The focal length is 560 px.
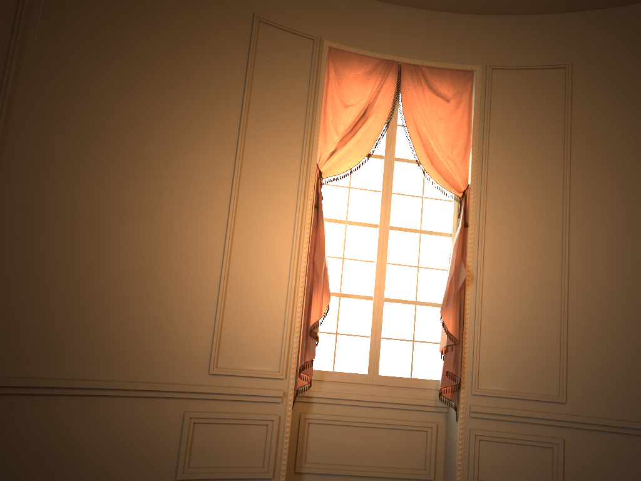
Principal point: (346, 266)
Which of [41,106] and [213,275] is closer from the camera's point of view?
[41,106]

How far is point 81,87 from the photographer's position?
3.51 meters

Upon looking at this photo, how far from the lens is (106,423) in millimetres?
3502

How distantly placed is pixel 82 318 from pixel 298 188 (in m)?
1.84

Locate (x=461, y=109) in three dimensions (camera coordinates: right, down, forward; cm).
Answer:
(100, -135, 480)

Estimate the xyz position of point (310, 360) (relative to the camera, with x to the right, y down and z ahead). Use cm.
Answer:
(-27, 71, 418)

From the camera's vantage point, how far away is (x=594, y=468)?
4.08 metres

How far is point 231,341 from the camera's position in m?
4.03

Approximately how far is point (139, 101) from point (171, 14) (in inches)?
28.9

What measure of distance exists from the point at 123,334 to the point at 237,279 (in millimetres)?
886

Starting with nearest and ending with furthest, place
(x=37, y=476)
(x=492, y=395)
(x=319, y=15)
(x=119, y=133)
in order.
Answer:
(x=37, y=476) → (x=119, y=133) → (x=492, y=395) → (x=319, y=15)

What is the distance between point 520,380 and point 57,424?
10.7 feet

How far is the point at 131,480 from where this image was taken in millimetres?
3575

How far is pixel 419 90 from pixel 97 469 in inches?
149

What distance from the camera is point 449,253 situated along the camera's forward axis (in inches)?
190

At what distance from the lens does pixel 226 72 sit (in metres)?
4.23

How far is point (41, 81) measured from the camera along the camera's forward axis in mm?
3323

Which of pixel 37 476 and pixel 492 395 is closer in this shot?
pixel 37 476

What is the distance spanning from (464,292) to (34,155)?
3187 millimetres

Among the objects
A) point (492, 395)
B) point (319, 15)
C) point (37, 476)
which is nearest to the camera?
point (37, 476)

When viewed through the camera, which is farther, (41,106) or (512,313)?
(512,313)

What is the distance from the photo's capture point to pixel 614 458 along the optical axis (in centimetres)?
405

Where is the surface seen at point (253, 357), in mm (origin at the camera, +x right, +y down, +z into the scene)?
(-681, 672, 4097)
